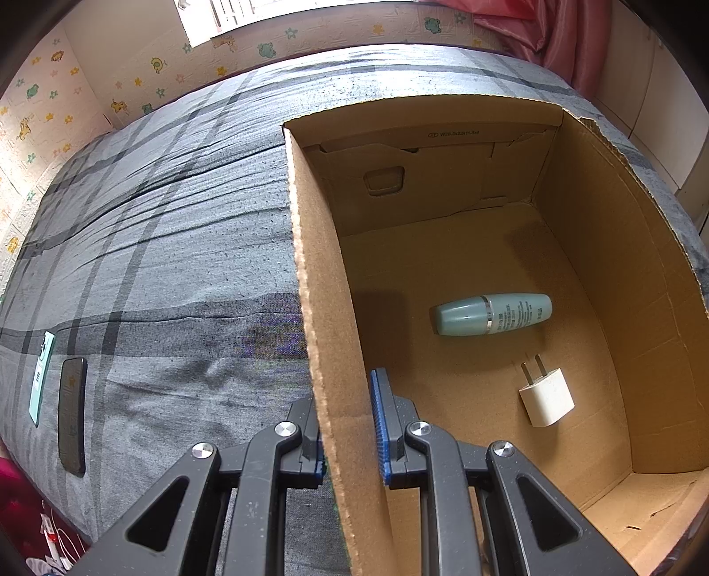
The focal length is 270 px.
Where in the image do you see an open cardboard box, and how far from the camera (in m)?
(336, 355), 0.088 m

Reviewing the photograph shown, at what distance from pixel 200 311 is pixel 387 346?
0.17 metres

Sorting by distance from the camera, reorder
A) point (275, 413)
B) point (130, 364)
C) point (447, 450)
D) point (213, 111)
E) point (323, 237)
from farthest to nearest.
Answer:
point (213, 111) → point (130, 364) → point (275, 413) → point (323, 237) → point (447, 450)

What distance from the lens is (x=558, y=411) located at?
123mm

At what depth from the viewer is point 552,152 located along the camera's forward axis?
6.19 inches

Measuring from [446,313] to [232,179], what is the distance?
31.6cm

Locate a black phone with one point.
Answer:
(72,414)

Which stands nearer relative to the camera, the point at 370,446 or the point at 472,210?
the point at 370,446

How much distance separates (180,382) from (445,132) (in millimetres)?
277

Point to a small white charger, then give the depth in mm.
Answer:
(546, 397), 129 mm

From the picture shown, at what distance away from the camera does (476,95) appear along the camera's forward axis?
12.1cm

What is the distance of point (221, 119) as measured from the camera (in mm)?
426

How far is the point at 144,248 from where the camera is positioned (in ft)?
0.92

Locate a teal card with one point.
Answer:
(40, 382)

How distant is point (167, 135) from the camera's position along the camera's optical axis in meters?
0.46

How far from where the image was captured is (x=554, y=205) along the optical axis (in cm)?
18.5

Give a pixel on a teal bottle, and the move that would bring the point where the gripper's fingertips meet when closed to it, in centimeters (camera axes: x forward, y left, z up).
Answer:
(491, 313), offset (2.5, -9.0, 3.0)

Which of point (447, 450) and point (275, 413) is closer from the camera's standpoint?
point (447, 450)

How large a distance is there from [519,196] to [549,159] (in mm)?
51

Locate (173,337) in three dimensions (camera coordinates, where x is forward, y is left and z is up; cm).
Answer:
(21.3, 16.1, -2.8)

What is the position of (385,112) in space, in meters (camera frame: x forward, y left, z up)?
(0.131, -0.022, 0.115)

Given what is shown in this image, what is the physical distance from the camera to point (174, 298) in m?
0.23
